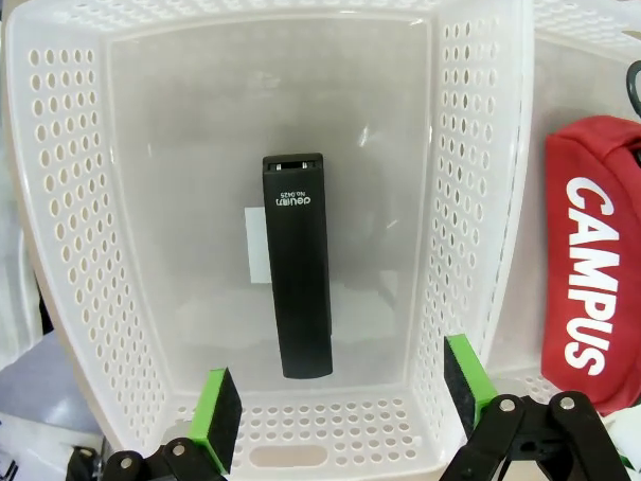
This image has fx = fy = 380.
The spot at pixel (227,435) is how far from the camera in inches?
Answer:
4.6 inches
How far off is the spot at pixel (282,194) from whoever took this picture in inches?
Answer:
7.0 inches
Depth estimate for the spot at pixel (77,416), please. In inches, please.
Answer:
62.1 inches
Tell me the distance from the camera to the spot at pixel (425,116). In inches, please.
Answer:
7.9 inches
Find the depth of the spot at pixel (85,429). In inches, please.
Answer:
63.5 inches
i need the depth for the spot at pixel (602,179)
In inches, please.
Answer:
6.6 inches
